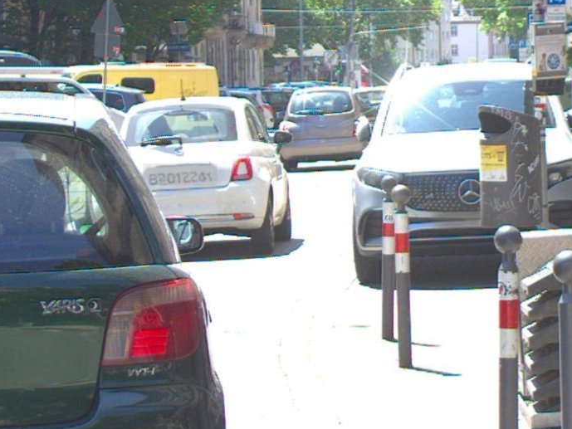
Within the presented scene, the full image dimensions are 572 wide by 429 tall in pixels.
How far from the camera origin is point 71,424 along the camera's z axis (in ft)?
23.0

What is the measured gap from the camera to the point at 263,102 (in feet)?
169

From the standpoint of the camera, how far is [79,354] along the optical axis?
7.07 metres

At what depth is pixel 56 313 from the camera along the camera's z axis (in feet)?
23.0
